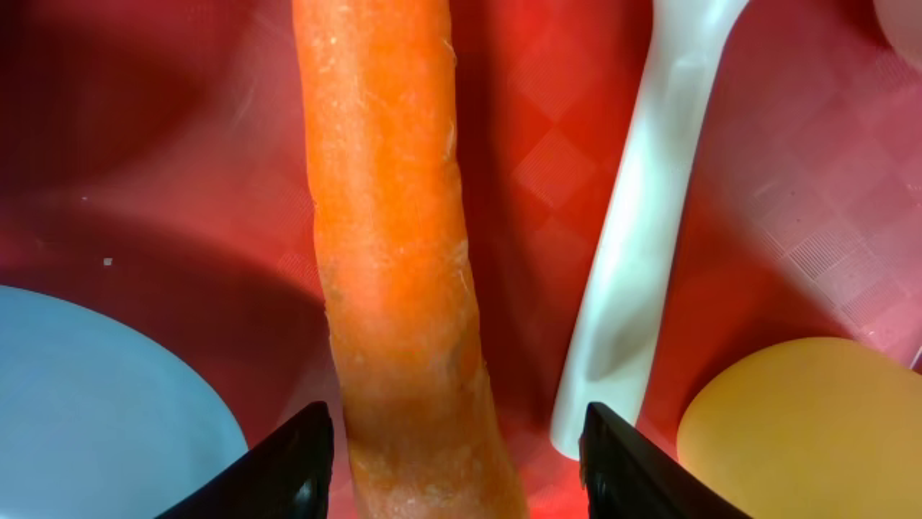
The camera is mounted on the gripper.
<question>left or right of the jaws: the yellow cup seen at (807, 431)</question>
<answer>Right.</answer>
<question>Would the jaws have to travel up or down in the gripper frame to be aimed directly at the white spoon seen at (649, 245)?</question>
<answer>Up.</answer>
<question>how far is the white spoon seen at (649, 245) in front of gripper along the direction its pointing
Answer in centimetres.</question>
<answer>Approx. 1 cm.</answer>
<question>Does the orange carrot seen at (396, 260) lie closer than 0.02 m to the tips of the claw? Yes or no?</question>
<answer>No.</answer>
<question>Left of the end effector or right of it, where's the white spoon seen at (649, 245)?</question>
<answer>Right.</answer>
